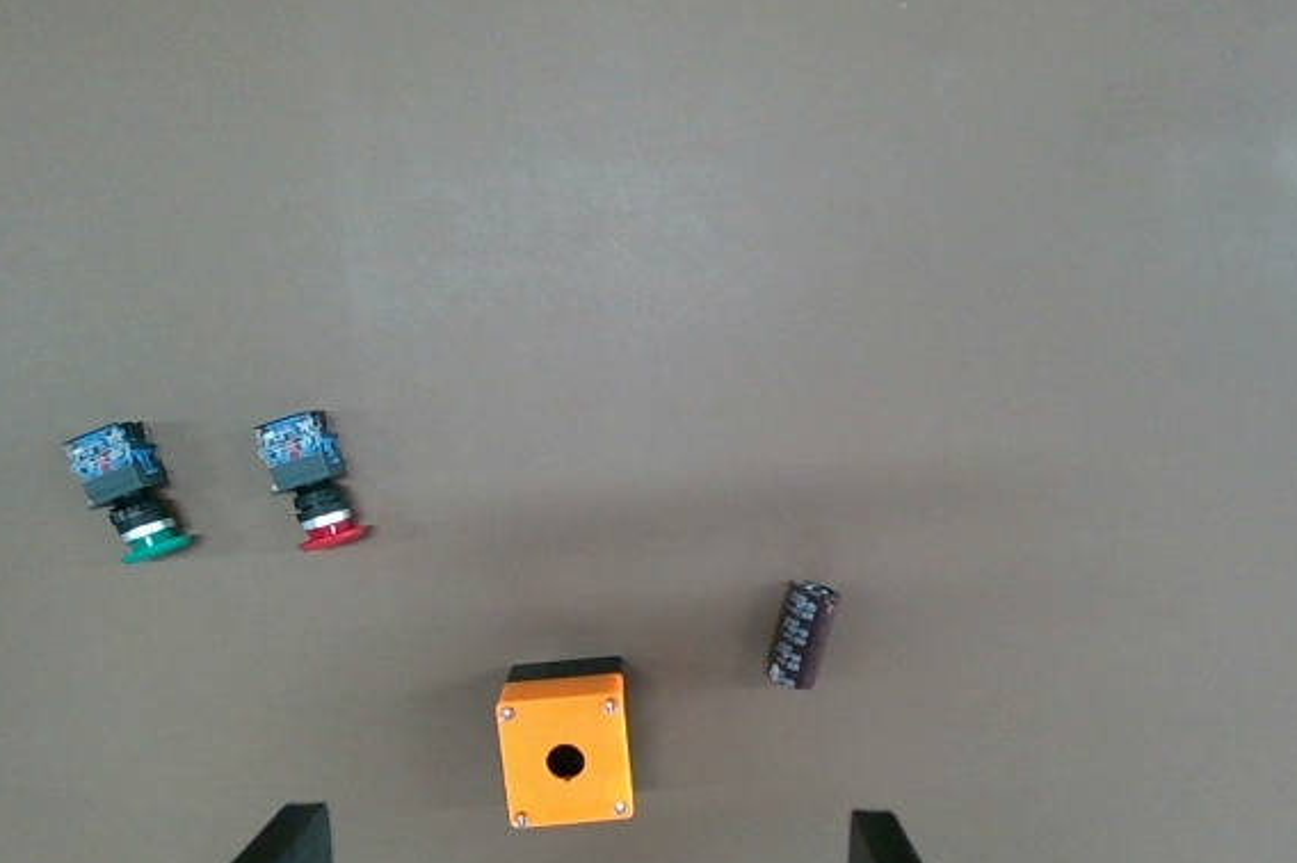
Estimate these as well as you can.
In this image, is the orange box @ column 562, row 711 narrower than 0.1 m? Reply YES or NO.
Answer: YES
